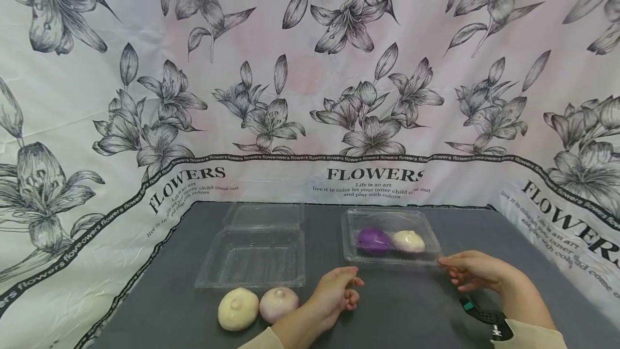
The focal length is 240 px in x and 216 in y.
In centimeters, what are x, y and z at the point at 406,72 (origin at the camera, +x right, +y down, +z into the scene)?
(24.6, -27.5, 57.1)

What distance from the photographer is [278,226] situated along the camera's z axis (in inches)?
26.31

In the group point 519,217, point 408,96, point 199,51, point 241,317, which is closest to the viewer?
point 241,317

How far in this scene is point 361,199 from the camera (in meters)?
0.787

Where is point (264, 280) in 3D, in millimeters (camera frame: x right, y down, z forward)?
(-96, 272, 551)

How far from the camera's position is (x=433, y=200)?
0.765 meters

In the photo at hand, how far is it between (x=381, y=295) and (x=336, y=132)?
0.458 m

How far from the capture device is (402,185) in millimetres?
747

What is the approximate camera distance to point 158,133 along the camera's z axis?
60.0 cm

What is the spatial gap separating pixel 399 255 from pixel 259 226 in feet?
1.256

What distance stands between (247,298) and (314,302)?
145 millimetres

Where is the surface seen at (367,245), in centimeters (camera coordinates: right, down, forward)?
(16.3, 20.3, 61.5)

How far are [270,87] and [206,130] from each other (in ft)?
0.740

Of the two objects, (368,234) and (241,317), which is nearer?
(241,317)

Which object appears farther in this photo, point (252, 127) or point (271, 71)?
point (252, 127)

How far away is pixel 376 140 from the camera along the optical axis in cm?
67.0

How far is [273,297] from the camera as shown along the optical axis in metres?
0.462

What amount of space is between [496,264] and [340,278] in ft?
0.975

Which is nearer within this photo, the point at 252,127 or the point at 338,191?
the point at 252,127

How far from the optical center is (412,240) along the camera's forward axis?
584 millimetres

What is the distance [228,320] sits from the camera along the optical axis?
444 mm

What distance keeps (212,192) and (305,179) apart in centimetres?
31.9

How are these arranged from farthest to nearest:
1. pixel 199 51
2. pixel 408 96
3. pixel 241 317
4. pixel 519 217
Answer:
pixel 519 217 > pixel 408 96 > pixel 199 51 > pixel 241 317
